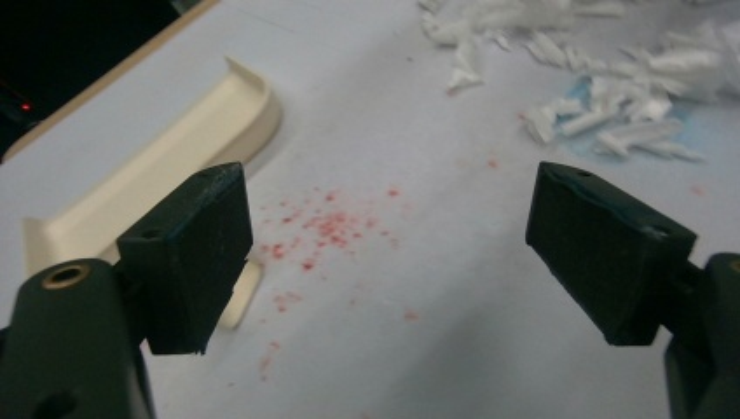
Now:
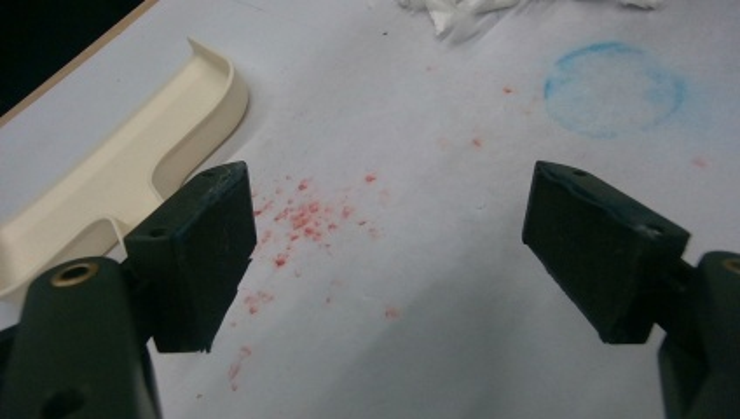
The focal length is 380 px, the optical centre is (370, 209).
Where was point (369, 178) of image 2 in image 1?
[391, 193]
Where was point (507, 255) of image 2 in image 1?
[518, 267]
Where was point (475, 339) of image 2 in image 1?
[487, 342]
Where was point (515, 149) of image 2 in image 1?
[528, 171]
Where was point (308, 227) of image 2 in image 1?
[334, 235]
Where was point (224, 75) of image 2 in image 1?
[259, 92]
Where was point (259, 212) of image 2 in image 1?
[288, 219]
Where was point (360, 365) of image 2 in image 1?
[380, 362]
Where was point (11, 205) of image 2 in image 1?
[56, 203]
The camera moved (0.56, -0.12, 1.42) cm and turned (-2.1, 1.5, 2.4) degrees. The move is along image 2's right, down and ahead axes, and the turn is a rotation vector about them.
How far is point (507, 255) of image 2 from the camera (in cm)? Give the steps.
Match in image 1: (518, 267)
Lens distortion: small
Without the rotation = (518, 267) rotated by (2.1, -1.5, -2.4) degrees = (508, 246)
Shift in y = 246 - 255 = -9 px, too small to triangulate
Estimated depth: about 12.6 cm
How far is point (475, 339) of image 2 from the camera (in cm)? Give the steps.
Match in image 1: (487, 342)
Lens distortion: small
Without the rotation = (487, 342) rotated by (2.1, -1.5, -2.4) degrees = (480, 321)
Shift in y = 321 - 339 = -18 px
Pixels from centre = 321 - 209 = 112 px
Depth = (focal length * move down - pixels from centre * move ahead) / shift = (380 * (-0.12) - 112 * 1.42) / (-18) = (-45.6 - 159.04) / (-18) = -204.64 / (-18) = 11.4 cm
